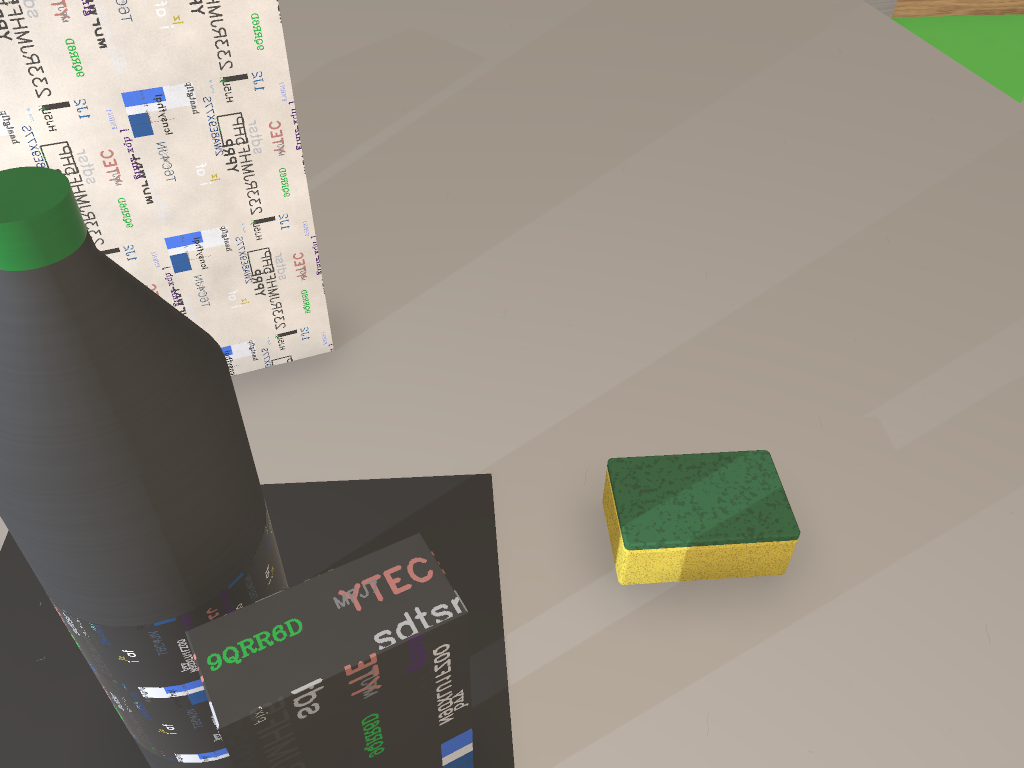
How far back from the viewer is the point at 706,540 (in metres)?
0.508

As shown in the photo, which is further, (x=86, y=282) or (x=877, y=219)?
(x=877, y=219)

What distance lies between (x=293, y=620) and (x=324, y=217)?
1.809ft

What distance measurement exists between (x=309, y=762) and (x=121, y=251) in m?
0.360

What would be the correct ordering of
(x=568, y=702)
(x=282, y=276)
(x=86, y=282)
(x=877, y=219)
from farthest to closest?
(x=877, y=219) → (x=282, y=276) → (x=568, y=702) → (x=86, y=282)

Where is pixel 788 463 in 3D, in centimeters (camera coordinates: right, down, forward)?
(18.4, 5.3, 60.4)

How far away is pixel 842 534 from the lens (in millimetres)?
563

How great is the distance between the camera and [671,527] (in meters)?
0.514

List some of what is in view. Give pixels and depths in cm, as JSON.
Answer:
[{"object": "sponge", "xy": [698, 517], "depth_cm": 51.9}]

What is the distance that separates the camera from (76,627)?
1.128ft

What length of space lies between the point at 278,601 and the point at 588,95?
2.583 feet

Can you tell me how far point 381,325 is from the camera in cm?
70.0

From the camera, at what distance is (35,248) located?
0.836 feet

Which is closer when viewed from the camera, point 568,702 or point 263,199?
point 568,702

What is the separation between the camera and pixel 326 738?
0.322 metres

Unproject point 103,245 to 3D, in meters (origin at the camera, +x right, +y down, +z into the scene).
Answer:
(-0.248, -0.084, 0.552)

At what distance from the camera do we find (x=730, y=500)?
1.734 ft

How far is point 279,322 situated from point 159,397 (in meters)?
0.359
